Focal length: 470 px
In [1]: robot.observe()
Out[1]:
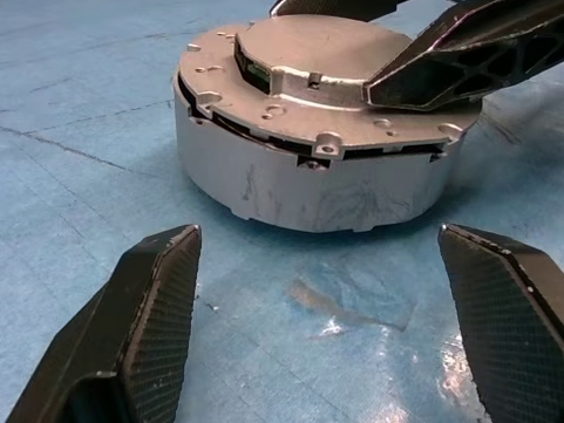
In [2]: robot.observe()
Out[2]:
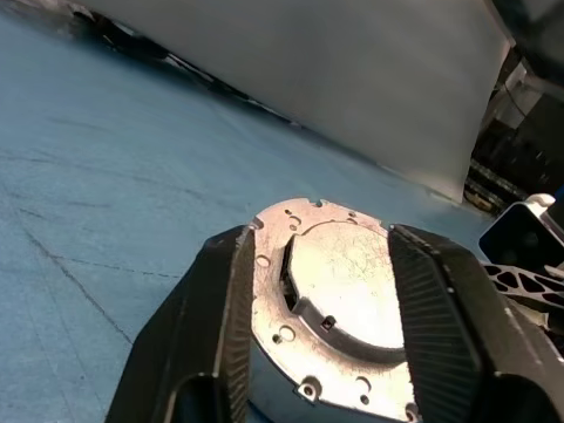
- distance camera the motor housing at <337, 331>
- 169 millimeters
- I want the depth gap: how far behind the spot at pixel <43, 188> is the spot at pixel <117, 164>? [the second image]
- 61 millimeters
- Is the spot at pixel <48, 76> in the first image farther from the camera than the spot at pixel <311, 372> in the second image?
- yep
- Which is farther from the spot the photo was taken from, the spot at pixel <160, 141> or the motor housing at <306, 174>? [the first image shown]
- the spot at pixel <160, 141>
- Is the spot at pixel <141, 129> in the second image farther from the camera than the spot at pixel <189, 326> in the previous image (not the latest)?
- yep
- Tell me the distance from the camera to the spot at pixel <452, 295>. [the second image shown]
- 71 millimeters
